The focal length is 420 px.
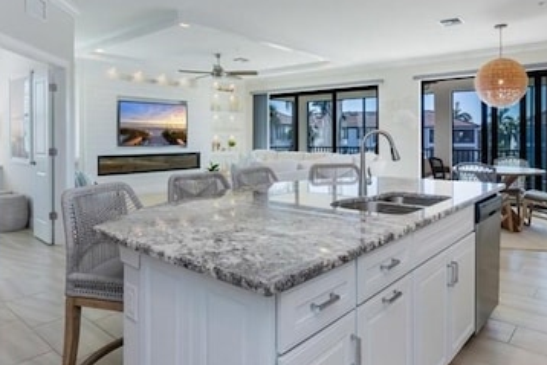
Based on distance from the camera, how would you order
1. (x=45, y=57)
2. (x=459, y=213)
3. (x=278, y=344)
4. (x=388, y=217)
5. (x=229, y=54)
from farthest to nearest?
(x=229, y=54) > (x=45, y=57) > (x=459, y=213) > (x=388, y=217) > (x=278, y=344)

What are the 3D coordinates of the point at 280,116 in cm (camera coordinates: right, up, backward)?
(19, 169, -1035)

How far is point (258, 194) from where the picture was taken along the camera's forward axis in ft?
7.99

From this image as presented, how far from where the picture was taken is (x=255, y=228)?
163cm

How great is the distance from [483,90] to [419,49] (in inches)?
89.5

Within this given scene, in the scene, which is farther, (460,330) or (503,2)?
(503,2)

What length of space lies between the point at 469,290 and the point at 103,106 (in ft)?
23.4

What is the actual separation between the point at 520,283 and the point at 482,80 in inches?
92.4

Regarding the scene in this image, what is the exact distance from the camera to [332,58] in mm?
7506

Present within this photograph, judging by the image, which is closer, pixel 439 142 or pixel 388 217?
pixel 388 217

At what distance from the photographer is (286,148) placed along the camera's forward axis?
1038cm

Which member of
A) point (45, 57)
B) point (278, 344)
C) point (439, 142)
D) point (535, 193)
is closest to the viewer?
point (278, 344)

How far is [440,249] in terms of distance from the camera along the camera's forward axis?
6.47 feet

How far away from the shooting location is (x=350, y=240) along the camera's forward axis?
1408 mm

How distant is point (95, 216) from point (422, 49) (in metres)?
6.22

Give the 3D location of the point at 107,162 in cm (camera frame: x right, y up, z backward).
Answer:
(-311, 41, -790)

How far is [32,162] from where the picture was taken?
5.10m

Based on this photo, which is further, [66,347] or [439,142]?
[439,142]

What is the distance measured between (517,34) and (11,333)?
6.58 m

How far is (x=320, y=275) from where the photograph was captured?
48.0 inches

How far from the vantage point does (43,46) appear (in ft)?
13.2

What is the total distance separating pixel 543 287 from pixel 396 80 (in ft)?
17.5

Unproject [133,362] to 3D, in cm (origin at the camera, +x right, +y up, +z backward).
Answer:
(-49, -62, -154)
